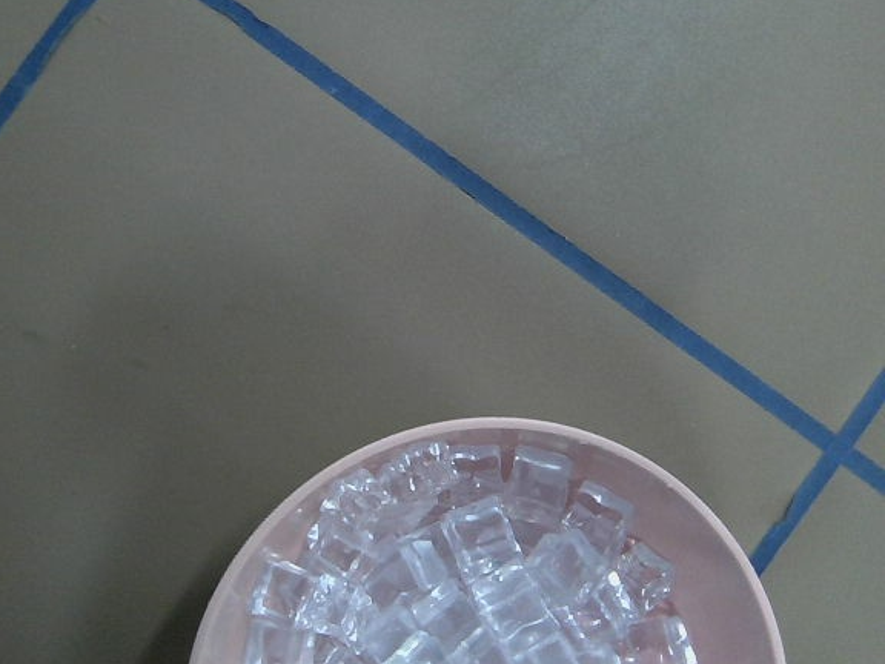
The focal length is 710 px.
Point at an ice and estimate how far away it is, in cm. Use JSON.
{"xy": [278, 658], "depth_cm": 27.7}
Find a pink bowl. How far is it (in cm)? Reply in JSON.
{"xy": [719, 597], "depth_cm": 26.1}
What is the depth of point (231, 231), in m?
0.32
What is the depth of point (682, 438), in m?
0.33
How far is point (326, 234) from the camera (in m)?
0.33
